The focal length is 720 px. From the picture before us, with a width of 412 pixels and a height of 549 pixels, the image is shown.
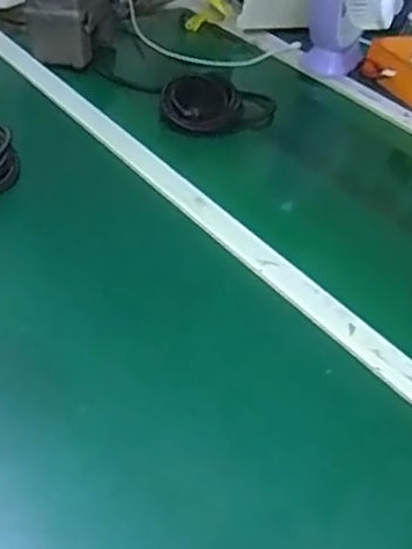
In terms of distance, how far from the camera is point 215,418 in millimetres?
601

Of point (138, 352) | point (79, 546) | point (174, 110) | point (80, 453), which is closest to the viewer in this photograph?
point (79, 546)

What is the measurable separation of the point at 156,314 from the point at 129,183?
251mm

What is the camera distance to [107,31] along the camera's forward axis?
3.765 ft

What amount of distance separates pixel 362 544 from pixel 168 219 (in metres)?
0.409

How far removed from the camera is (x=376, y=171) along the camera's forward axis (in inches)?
49.18

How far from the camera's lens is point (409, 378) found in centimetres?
67.7

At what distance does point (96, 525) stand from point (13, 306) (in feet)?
0.779

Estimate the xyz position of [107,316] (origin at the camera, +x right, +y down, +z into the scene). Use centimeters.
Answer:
(-9.4, 4.0, 67.8)

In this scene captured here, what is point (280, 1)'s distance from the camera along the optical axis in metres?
1.231

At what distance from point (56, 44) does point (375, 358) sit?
675 millimetres

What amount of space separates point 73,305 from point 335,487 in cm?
28.8

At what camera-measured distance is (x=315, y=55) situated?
1195 millimetres

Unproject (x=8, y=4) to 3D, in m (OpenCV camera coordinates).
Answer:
(-0.329, -0.451, 1.193)

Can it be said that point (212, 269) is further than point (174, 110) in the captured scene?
No

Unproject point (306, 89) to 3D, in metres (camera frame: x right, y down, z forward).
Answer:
(0.166, -0.307, 1.224)

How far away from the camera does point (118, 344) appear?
652 millimetres

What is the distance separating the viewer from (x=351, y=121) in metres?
1.227

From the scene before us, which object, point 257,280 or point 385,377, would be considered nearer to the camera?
point 385,377

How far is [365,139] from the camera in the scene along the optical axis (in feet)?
4.051

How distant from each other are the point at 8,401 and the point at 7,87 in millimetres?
701

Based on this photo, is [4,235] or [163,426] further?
[4,235]

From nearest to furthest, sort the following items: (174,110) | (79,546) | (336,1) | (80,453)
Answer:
1. (79,546)
2. (80,453)
3. (174,110)
4. (336,1)
